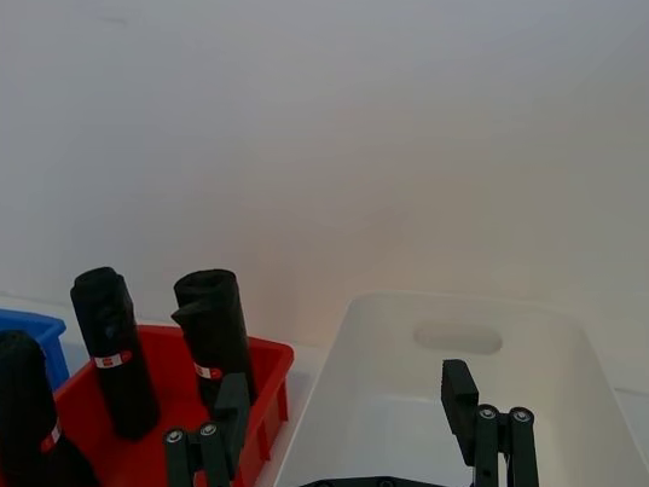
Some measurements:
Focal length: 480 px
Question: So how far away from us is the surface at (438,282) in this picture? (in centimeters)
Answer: 47 centimeters.

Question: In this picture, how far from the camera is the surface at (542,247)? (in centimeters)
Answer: The surface at (542,247) sits about 42 centimeters away.

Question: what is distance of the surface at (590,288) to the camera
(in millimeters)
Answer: Maybe 427 millimeters.

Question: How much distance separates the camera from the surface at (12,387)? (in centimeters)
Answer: 29 centimeters or so.

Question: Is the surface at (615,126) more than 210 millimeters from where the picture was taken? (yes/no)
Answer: Yes

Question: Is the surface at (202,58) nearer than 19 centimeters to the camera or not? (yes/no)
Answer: No

